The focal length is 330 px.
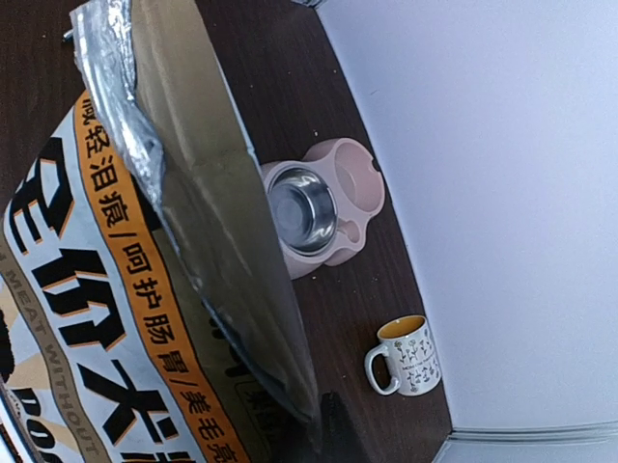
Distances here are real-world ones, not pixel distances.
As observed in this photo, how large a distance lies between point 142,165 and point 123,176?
22mm

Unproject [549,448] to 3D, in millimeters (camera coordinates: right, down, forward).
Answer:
(543, 504, 498)

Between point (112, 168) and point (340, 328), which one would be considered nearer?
point (112, 168)

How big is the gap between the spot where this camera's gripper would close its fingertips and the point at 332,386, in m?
0.391

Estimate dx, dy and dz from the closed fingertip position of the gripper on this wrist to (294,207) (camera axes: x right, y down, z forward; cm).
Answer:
(-2.8, -8.4, 36.6)

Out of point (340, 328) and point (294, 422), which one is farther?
point (340, 328)

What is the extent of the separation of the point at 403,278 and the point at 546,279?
11.71 inches

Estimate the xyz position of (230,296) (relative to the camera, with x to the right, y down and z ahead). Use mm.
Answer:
(-20, 16, 75)

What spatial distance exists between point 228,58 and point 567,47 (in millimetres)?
602

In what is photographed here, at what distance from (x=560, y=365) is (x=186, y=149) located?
0.772 m

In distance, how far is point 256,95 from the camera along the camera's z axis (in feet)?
1.565

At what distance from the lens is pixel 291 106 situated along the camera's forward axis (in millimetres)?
529

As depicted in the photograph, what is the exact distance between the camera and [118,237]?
0.089 m

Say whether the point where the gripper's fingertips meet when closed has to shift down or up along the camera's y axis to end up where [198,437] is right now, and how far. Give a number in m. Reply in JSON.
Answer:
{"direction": "down", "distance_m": 0.017}

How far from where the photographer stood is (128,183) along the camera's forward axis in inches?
3.36

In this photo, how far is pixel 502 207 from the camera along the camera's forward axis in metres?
0.562

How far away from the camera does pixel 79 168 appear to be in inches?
3.35

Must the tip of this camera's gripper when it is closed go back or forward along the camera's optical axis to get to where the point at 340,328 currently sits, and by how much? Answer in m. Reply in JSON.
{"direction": "forward", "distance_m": 0.390}

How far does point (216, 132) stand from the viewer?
0.075 m

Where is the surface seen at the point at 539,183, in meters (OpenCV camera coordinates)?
(0.419, -0.085, 0.506)

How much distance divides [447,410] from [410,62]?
2.668 feet

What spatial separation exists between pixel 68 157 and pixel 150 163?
4.5 centimetres

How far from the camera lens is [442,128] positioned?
60.8 cm

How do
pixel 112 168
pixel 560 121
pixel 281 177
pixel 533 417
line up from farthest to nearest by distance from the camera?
pixel 533 417, pixel 560 121, pixel 281 177, pixel 112 168

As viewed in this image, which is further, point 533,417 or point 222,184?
point 533,417

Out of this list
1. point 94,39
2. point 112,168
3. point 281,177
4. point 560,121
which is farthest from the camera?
point 560,121

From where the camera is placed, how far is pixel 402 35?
0.610m
